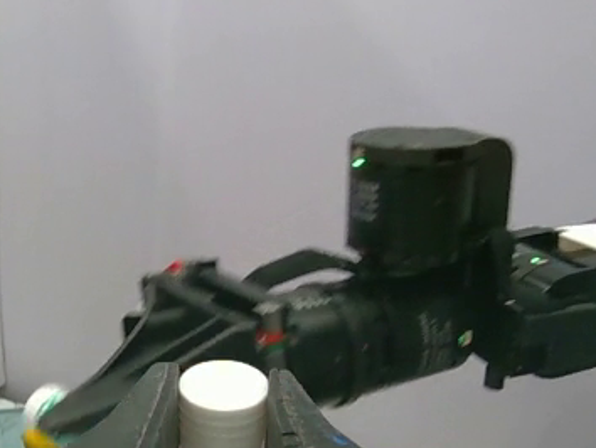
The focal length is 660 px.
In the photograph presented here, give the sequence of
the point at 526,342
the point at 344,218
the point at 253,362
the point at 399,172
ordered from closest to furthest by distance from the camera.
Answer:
the point at 253,362, the point at 399,172, the point at 526,342, the point at 344,218

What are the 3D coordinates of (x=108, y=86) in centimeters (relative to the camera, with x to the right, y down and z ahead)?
(-23.6, -16.9, 82.3)

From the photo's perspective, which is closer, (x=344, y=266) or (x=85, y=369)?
(x=344, y=266)

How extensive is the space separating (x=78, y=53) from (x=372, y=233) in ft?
2.121

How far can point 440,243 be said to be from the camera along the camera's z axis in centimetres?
29.4

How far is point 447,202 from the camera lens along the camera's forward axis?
291 mm

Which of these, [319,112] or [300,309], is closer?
[300,309]

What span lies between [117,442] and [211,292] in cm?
20.7

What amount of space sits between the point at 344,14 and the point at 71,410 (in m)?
0.616

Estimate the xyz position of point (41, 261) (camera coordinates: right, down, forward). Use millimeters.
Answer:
(-360, 52, 896)

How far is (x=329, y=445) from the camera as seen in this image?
0.094 metres

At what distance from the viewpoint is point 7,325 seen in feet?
3.052

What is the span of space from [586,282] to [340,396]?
13.0 cm

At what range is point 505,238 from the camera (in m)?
0.314

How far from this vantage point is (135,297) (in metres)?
0.872

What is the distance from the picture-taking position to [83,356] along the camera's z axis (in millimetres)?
910

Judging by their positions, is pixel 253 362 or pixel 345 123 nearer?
pixel 253 362

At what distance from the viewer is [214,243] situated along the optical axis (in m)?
0.832

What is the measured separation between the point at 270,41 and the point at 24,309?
1.673 ft

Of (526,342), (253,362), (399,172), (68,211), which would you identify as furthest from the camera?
(68,211)

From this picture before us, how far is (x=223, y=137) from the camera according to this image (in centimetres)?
80.4

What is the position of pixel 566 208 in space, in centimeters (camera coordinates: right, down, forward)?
(28.2, -1.4, 73.3)

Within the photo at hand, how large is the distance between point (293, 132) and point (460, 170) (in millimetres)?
504
